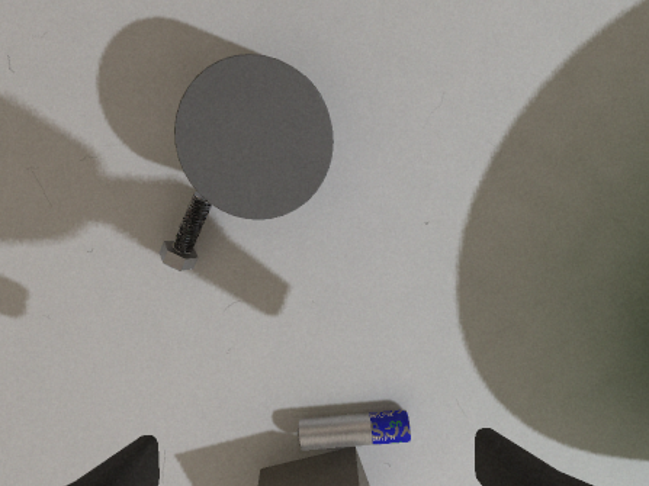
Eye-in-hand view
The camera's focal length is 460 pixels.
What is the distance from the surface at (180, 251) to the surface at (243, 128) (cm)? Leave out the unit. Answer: 6.1
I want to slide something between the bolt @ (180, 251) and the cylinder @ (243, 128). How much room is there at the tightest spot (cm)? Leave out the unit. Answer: 0.8
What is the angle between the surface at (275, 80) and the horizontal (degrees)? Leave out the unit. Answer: 0
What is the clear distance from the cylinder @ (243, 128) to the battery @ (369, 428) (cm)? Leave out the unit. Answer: 10.3
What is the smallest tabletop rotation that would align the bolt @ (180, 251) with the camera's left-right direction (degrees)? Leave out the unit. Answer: 62
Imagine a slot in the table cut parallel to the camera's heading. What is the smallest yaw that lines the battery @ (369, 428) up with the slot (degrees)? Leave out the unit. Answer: 86
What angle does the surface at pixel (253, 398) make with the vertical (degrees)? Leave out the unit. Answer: 90
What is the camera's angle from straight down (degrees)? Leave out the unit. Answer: 18
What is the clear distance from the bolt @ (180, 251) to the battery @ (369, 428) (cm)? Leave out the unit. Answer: 8.6
